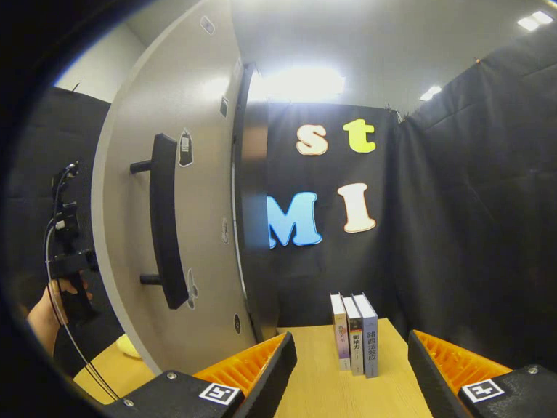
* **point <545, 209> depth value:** 0.335 m
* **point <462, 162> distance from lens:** 0.763 m
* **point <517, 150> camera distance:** 0.436 m
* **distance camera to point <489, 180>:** 0.593 m
